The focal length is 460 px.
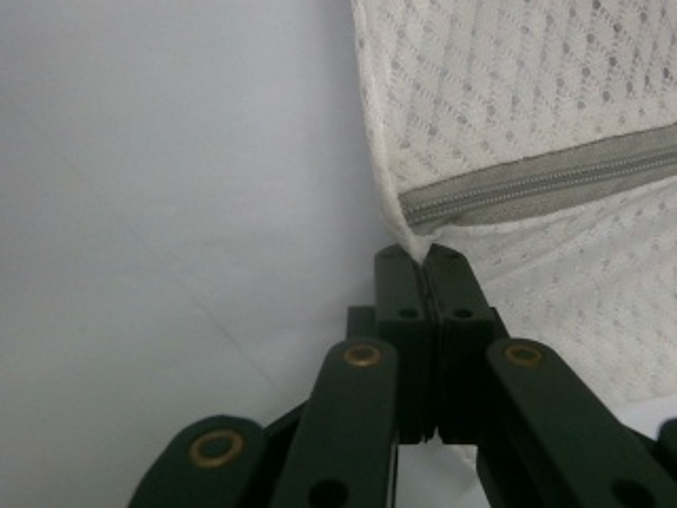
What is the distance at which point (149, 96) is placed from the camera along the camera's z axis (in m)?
0.12

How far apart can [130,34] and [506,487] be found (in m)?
0.13

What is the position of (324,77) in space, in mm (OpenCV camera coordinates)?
(-4, -49, 127)

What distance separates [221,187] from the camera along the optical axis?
11.6 centimetres

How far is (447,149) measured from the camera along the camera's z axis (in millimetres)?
106

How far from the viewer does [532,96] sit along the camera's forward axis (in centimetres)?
11.5

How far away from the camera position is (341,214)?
0.400ft

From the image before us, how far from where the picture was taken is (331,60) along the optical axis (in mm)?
128

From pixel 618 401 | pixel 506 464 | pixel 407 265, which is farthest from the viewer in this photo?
pixel 618 401

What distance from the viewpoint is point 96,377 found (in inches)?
4.12

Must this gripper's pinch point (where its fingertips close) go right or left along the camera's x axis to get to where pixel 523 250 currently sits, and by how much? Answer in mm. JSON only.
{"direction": "right", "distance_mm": 26}

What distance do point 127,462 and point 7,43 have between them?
10.0 centimetres

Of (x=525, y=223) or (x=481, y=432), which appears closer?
(x=481, y=432)

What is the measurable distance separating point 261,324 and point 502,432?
66 mm

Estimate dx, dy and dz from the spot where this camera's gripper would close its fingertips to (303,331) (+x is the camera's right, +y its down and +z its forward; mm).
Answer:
(-27, 13, 4)

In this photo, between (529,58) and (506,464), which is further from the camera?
(529,58)

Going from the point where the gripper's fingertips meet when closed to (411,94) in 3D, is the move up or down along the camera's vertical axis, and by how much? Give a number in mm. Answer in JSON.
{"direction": "up", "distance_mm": 43}

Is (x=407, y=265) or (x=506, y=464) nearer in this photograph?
(x=506, y=464)

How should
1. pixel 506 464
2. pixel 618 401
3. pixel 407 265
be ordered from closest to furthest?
pixel 506 464 < pixel 407 265 < pixel 618 401

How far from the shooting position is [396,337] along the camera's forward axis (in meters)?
0.07

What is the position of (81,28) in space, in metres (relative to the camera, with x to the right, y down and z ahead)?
(-0.062, -0.055, 0.115)

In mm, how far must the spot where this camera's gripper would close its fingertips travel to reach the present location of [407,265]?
18

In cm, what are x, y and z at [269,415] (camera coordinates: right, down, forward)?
(-1.6, 3.9, 11.1)

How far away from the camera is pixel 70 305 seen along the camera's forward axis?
10.6cm
